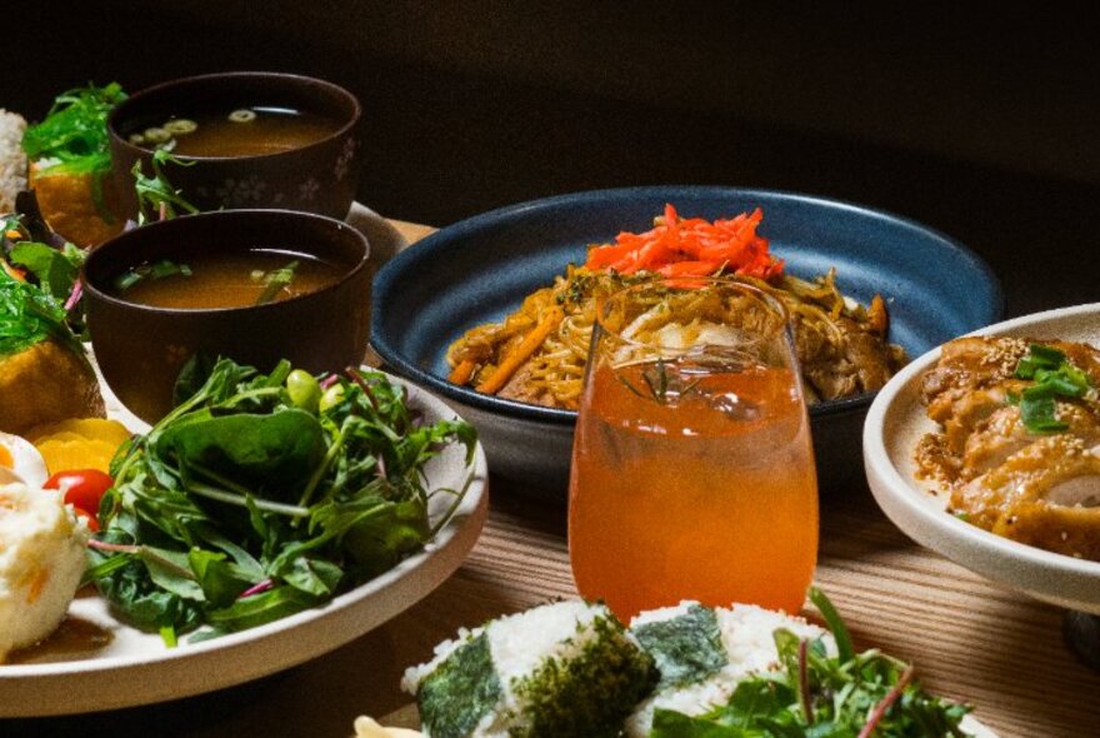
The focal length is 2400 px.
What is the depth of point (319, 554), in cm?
76.3
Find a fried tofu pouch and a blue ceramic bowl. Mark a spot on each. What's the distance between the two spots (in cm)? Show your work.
Fried tofu pouch: at (76, 205), depth: about 108.7 cm
Blue ceramic bowl: at (576, 222), depth: about 104.5 cm
Offset across the image: about 22.6 cm
Depth offset = 108.7 - 104.5 = 4.2 cm
Total distance = sqrt(offset across the image^2 + depth offset^2) = sqrt(22.6^2 + 4.2^2) = 23.0 cm
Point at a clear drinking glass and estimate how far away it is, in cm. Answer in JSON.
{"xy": [691, 453], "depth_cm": 76.2}
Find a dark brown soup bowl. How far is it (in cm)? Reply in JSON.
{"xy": [224, 330], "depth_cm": 82.7}
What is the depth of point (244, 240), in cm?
90.3
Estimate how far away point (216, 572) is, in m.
0.756
